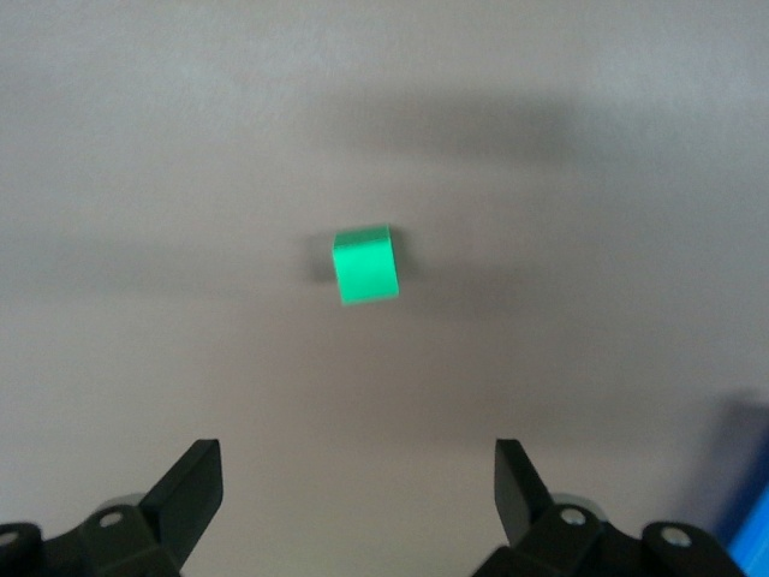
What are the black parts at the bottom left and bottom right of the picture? Gripper fingers
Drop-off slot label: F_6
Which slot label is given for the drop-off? F_6
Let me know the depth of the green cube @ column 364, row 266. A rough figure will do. Looks like 11 in.
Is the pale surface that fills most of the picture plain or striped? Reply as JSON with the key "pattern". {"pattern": "plain"}
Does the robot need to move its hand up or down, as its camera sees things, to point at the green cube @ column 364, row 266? Up from the camera's view.
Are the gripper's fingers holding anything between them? No, there is nothing between the gripper's fingers.
